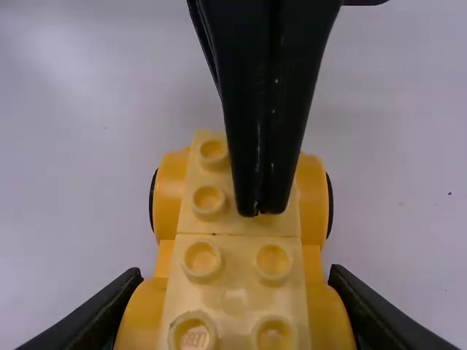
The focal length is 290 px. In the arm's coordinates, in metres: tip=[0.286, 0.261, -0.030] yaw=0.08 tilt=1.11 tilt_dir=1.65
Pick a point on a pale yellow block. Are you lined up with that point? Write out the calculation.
Pale yellow block: at (208, 211)
Going straight down, the gripper lands at: (236, 283)
Offset right in the picture: about -0.006 m
Offset up in the picture: about 0.007 m
Picture right, in the arm's axes = (cos(yaw), sin(yaw)) = (cos(0.08), sin(0.08)) = (0.997, 0.080)
Picture up, in the arm's axes = (-sin(yaw), cos(yaw)) = (-0.080, 0.997)
Move = offset right * picture right + offset up * picture up = -0.006 * (0.997, 0.080) + 0.007 * (-0.080, 0.997) = (-0.007, 0.006) m
Target = tip + move = (0.286, 0.261) + (-0.007, 0.006) = (0.279, 0.267) m
Distance to move = sqrt((-0.007)^2 + 0.006^2) = 0.009 m
Lined up (within 0.02 m)? 0.009 < 0.02, so yes
